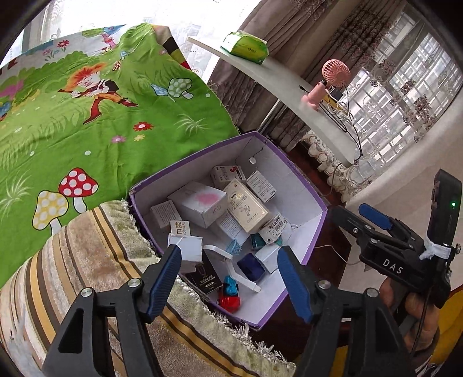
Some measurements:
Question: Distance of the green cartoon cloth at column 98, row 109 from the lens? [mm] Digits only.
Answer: 239

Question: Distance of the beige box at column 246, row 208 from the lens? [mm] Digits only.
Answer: 315

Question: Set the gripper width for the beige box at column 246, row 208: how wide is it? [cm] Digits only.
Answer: 5.3

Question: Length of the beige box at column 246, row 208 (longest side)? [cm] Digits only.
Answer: 9.9

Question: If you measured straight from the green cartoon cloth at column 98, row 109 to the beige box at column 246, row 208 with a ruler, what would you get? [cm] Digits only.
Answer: 34.4

